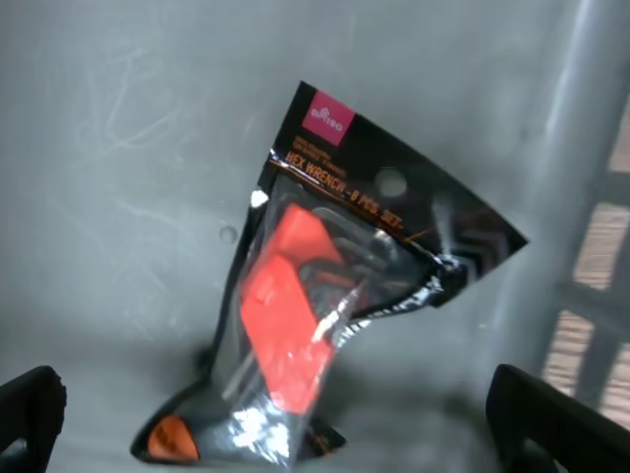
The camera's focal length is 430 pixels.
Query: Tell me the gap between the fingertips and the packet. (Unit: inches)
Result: 2.6 inches
